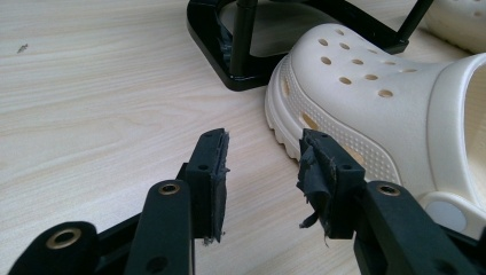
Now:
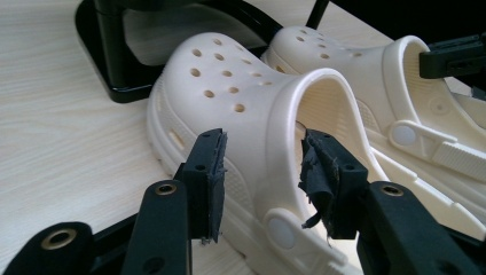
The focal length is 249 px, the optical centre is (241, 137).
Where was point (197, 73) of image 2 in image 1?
[328, 61]
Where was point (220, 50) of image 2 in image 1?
[345, 41]
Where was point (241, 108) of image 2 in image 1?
[387, 93]
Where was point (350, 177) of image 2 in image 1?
on the gripper
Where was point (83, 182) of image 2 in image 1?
hidden
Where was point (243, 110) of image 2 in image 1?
[391, 95]
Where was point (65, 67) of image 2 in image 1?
[184, 58]
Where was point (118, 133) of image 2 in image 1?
[237, 118]
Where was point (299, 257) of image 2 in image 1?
hidden
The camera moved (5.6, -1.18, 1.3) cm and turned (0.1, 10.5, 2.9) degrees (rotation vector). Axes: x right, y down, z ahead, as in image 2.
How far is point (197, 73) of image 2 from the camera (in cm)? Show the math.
Same point in image 1: (328, 61)
Lens distortion: small
Corrected for the turn = (328, 61) rotated by (-0.1, -10.5, -2.9) degrees = (276, 62)
Parallax in x = 276 - 197 = 79 px
Pixels from centre = 276 - 241 = 35 px
Depth = (focal length * move right - pixels from centre * move ahead) / parallax = (249 * 5.6 - 35 * 1.3) / 79 = (1394.4 - 45.5) / 79 = 1348.9 / 79 = 17.1 cm
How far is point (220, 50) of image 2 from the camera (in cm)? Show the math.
Same point in image 1: (345, 41)
Lens distortion: small
Corrected for the turn = (345, 41) rotated by (-0.1, -10.5, -2.9) degrees = (290, 43)
Parallax in x = 290 - 220 = 70 px
Pixels from centre = 290 - 241 = 49 px
Depth = (focal length * move right - pixels from centre * move ahead) / parallax = (249 * 5.6 - 49 * 1.3) / 70 = (1394.4 - 63.7) / 70 = 1330.7 / 70 = 19.0 cm
